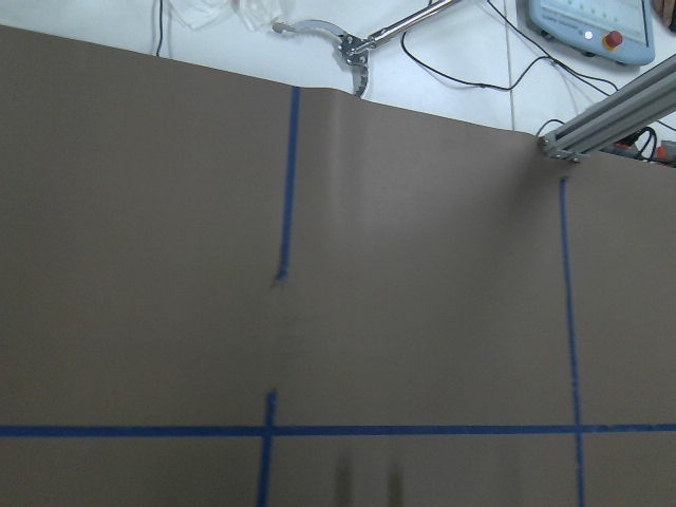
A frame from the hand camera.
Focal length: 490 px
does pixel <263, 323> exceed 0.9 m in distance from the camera nope
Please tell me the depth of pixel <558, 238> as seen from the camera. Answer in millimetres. 684 mm
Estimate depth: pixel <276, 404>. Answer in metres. 0.506 m
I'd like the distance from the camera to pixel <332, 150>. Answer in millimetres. 591 mm
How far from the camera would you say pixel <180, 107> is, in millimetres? 539 mm
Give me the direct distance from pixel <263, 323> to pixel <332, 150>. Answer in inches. 8.8 in
